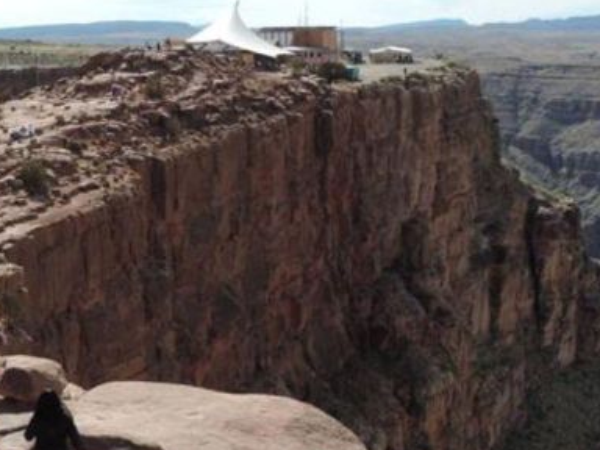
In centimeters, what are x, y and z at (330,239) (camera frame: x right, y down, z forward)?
(119, 59, 4641)

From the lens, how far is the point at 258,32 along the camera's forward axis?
7799 cm

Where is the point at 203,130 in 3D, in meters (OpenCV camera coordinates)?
(-3.14, -3.09, 37.37)

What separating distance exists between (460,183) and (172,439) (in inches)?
1788

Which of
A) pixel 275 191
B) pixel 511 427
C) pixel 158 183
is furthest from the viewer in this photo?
pixel 511 427

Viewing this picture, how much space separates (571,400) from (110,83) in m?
30.6

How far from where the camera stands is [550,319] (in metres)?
61.3

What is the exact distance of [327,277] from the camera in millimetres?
46150

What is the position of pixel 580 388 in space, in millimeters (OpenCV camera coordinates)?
(14243, 8356, 60774)

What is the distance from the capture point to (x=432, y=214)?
54766mm

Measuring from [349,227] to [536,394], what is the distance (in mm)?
16906

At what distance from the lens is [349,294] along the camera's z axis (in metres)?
47.5

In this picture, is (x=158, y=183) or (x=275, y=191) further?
(x=275, y=191)

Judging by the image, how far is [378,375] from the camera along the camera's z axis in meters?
45.6

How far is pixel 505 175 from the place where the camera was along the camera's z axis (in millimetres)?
64578

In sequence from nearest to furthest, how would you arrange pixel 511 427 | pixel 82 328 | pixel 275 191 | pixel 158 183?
pixel 82 328 < pixel 158 183 < pixel 275 191 < pixel 511 427

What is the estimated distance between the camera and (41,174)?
95.4ft

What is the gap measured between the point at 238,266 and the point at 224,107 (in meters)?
5.52

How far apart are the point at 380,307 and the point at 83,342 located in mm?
21731

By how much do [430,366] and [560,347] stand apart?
16885mm

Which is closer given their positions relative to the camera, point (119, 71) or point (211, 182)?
point (211, 182)

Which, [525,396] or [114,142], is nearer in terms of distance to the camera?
[114,142]

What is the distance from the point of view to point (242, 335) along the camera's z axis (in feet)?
123
